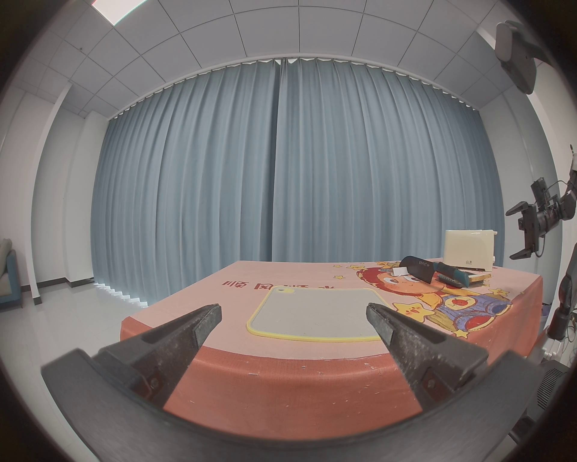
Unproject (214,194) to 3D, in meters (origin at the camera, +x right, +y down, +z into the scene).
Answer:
(-0.630, -0.305, 1.251)

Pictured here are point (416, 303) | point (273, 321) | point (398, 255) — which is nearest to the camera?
point (273, 321)

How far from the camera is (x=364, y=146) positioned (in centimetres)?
118.3

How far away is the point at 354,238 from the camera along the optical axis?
46.25 inches

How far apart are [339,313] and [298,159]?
46.73 inches

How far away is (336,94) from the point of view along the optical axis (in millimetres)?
1200

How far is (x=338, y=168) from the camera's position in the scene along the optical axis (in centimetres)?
118.8

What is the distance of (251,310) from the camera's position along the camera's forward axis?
0.27 metres

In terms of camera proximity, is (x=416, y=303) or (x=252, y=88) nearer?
(x=416, y=303)

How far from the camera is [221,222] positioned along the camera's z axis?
124.0 centimetres

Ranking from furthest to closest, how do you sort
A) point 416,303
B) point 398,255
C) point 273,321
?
1. point 398,255
2. point 416,303
3. point 273,321

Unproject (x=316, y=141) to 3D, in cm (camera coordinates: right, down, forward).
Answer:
(24.1, -73.8, 119.7)

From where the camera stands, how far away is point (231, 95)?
1234 millimetres

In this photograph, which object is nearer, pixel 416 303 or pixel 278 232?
pixel 416 303

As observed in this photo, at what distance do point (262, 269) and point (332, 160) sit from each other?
3.426 ft

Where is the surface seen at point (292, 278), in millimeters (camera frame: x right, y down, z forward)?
(14, 152, 483)

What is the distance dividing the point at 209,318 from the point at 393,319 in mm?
108

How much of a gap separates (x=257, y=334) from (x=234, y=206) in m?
1.16

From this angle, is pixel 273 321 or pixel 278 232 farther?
pixel 278 232

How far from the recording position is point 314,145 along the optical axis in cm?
119.8

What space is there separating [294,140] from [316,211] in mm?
636

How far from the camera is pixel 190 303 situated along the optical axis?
27.0cm

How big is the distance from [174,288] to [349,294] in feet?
5.21
